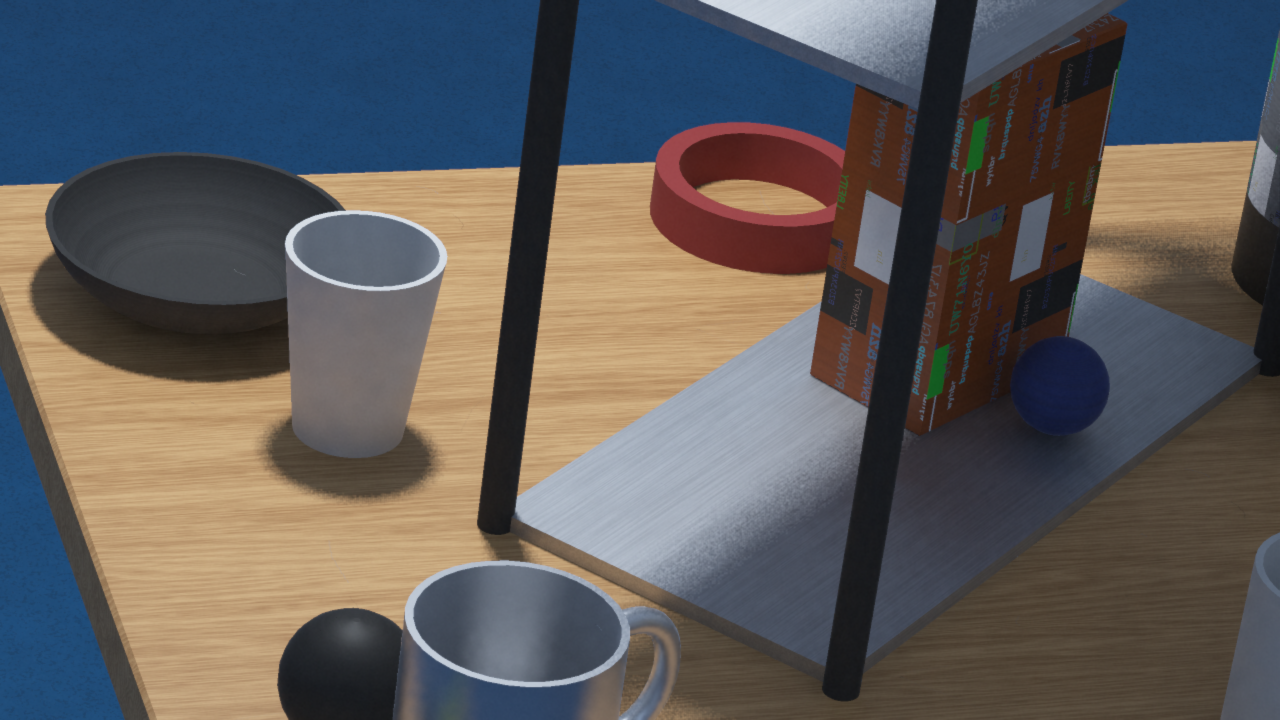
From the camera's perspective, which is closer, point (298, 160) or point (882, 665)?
point (882, 665)

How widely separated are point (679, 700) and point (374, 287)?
212 mm

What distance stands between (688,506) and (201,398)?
8.19 inches

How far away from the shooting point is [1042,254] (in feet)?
6.742

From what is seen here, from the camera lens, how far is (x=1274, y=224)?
217.6 cm

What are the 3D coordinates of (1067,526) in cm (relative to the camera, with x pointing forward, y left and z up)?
(201.1, -17.5, -6.8)

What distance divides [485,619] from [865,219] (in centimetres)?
32.2

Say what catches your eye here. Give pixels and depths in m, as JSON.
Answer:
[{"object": "bowl", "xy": [184, 238], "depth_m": 2.118}, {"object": "ball", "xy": [1060, 385], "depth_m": 2.033}]

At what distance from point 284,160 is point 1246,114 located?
754 millimetres

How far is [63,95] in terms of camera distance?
3.527 meters

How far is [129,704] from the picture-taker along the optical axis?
6.077 ft

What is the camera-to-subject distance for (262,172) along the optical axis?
212.4cm

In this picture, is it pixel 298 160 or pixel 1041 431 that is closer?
pixel 1041 431

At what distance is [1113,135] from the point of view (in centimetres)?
367.1

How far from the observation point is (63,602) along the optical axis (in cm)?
296.4

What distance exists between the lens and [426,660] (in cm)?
172.2

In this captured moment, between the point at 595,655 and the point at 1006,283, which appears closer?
the point at 595,655

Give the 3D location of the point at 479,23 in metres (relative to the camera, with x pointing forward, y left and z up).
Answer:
(3.706, 0.121, 0.254)
